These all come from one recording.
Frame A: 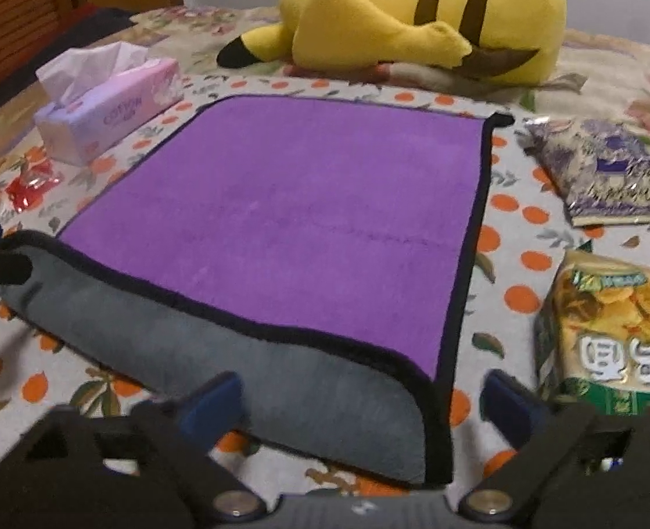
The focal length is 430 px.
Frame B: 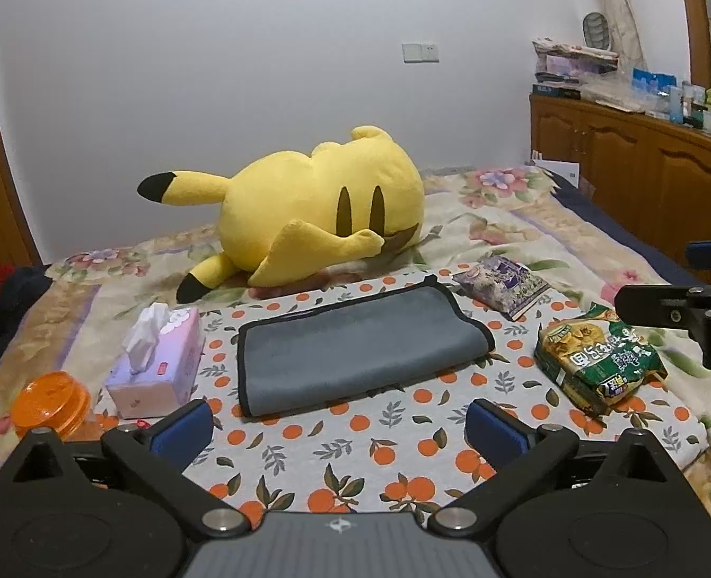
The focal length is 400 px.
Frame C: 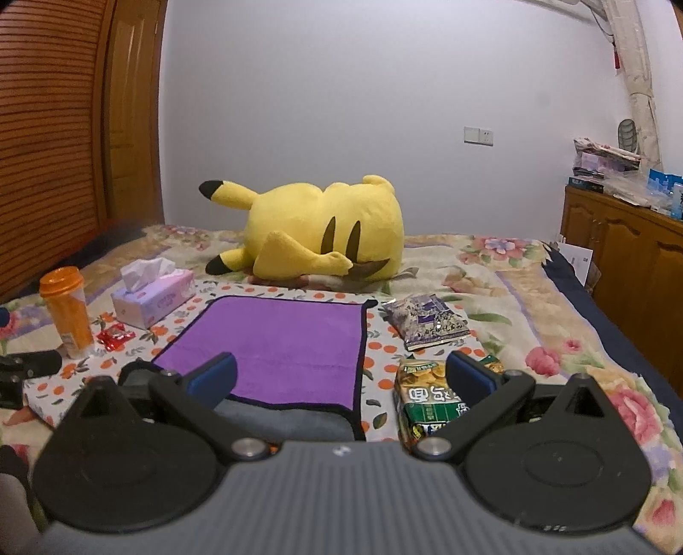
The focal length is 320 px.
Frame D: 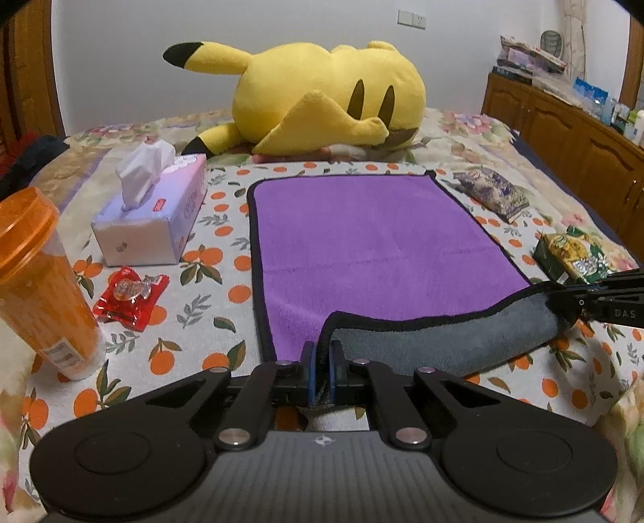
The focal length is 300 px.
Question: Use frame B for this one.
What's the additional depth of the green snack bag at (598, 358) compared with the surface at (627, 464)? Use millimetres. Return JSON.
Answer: {"estimate_mm": 311}

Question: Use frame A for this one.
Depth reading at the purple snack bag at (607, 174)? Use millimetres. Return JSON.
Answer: {"estimate_mm": 270}

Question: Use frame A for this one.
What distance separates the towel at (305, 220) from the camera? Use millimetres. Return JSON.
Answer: {"estimate_mm": 287}

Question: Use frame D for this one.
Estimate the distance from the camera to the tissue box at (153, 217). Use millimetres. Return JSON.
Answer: {"estimate_mm": 239}

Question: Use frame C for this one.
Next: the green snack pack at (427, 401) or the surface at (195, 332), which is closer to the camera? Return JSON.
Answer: {"estimate": "green snack pack at (427, 401)"}

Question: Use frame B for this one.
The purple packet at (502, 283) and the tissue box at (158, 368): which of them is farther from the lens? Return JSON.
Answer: {"estimate": "purple packet"}

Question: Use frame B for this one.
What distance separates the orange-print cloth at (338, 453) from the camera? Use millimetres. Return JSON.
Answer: {"estimate_mm": 366}

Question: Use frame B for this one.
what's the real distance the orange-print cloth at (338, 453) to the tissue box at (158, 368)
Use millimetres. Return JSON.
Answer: {"estimate_mm": 229}

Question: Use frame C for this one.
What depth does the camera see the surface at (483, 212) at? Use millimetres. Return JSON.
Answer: {"estimate_mm": 1687}

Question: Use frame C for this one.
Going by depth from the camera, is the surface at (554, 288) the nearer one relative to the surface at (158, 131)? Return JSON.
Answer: {"estimate": true}

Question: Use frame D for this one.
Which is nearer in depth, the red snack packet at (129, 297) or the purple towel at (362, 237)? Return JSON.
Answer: {"estimate": "red snack packet"}

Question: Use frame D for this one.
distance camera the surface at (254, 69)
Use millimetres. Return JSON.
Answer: {"estimate_mm": 434}

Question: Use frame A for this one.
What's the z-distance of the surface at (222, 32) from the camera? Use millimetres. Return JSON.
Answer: {"estimate_mm": 780}

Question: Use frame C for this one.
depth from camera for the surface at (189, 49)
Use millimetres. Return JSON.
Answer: {"estimate_mm": 1507}

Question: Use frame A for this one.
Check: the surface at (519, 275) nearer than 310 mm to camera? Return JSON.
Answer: {"estimate": true}

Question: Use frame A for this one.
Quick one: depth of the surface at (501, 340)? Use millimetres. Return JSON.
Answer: {"estimate_mm": 206}

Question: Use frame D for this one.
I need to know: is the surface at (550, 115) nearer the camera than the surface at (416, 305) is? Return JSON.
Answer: {"estimate": false}

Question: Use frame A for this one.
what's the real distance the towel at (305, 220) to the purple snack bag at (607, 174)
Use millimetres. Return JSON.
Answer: {"estimate_mm": 230}

